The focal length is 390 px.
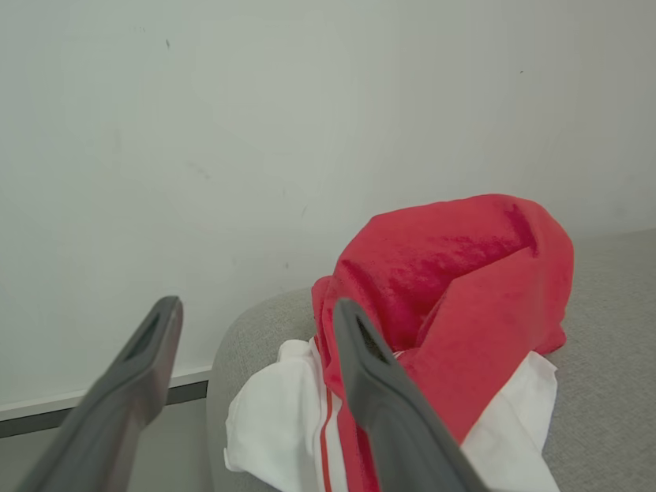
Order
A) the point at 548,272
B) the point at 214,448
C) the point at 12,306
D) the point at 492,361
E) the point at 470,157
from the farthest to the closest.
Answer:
the point at 470,157 → the point at 12,306 → the point at 214,448 → the point at 548,272 → the point at 492,361

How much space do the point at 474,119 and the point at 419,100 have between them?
0.353 ft

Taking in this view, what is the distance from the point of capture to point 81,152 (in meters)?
0.47

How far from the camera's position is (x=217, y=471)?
290 mm

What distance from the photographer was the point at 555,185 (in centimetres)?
79.1

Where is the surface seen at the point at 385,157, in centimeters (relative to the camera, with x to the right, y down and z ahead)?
(8.7, -13.8, 64.6)

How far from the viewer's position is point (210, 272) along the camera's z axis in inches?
23.65

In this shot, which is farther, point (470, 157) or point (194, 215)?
point (470, 157)

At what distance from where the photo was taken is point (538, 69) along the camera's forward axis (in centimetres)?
68.3

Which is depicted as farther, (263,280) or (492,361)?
(263,280)

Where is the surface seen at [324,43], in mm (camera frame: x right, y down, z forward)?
(-7, -271, 547)

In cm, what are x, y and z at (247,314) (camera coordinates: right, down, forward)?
(-8.5, 7.2, 39.5)

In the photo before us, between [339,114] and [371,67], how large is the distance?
0.246 feet

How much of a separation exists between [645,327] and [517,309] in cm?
18.2

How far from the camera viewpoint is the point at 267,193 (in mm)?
591

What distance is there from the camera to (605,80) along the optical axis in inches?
29.10

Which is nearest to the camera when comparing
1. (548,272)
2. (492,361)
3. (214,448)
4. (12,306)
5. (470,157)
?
(492,361)

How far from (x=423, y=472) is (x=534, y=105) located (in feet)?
2.50

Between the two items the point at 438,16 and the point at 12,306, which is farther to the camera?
the point at 438,16

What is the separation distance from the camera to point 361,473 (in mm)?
178

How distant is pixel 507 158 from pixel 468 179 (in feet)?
0.25

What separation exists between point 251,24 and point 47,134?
0.966 ft

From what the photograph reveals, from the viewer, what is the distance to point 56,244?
1.622ft
